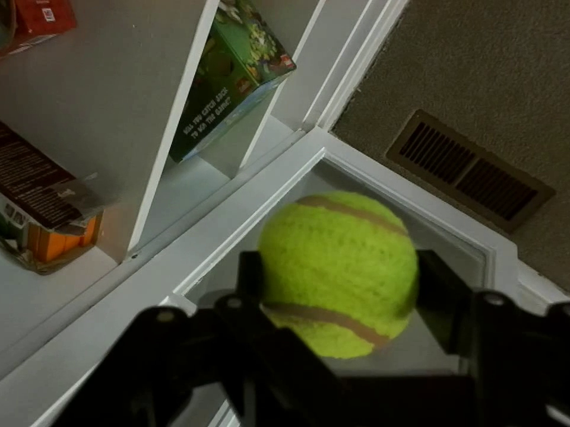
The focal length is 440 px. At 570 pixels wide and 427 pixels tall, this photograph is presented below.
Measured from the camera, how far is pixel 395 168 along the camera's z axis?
1.07 metres

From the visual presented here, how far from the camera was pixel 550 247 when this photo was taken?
3.280ft

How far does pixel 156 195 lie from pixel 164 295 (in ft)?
0.71

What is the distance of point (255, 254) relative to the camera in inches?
6.14

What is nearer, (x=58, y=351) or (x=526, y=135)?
(x=58, y=351)

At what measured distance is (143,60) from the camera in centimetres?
39.5

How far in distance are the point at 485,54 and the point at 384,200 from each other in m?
0.34

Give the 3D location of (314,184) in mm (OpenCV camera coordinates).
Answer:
(56, -57, 850)

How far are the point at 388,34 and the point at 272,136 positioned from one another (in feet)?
1.05

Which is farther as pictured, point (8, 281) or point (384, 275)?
point (8, 281)

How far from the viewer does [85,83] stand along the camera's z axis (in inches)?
17.00

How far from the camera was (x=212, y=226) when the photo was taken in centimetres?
60.4

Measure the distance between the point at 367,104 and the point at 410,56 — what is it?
135mm

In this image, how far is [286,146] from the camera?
920 mm

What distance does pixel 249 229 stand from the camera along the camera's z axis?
2.143 ft

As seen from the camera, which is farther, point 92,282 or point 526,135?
point 526,135

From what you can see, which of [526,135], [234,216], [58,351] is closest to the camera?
[58,351]

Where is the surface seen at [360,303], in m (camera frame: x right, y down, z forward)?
(0.025, 0.030, 0.144)

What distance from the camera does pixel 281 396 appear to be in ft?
0.27

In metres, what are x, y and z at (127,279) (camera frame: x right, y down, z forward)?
(-0.181, 0.075, 0.489)

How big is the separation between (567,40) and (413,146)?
13.23 inches

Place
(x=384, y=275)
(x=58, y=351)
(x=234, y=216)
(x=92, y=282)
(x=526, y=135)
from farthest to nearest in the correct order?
(x=526, y=135) > (x=234, y=216) > (x=92, y=282) > (x=58, y=351) > (x=384, y=275)

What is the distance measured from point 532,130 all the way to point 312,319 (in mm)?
935
